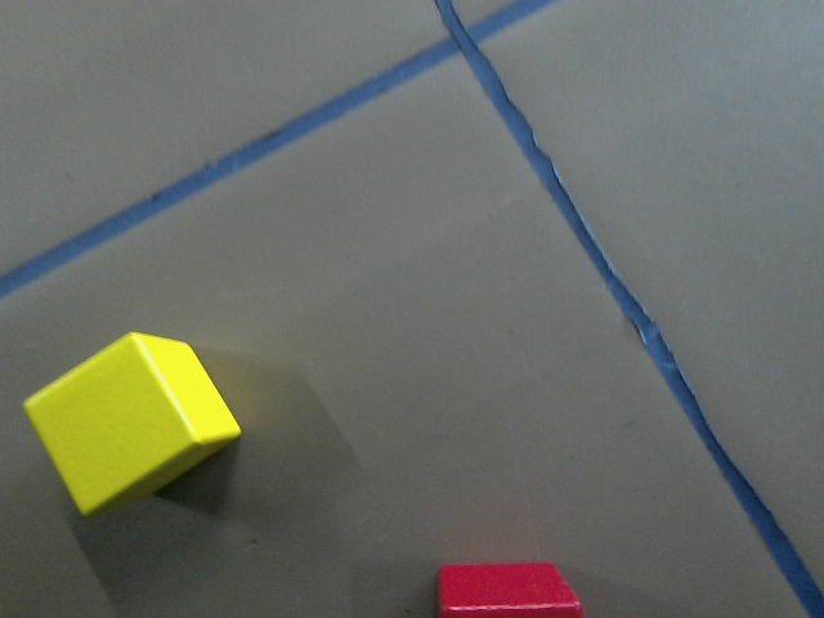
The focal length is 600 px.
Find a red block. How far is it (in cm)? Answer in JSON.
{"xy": [531, 589], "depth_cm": 22.3}
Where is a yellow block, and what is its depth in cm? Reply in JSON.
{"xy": [138, 412], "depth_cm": 21.7}
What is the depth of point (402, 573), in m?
0.254
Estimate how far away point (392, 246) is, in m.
0.274
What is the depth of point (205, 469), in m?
0.262
